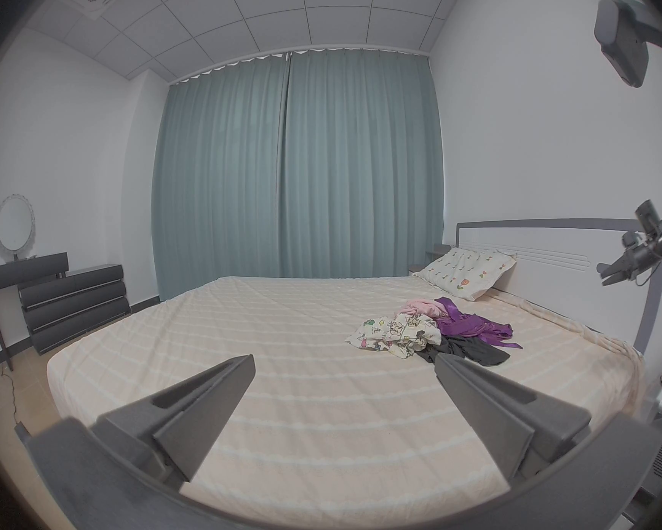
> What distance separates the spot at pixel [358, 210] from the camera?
1.82 meters
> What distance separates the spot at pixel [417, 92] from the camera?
1.55 meters
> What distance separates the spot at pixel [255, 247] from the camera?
1.92 meters
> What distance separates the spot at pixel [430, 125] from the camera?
1.61 meters
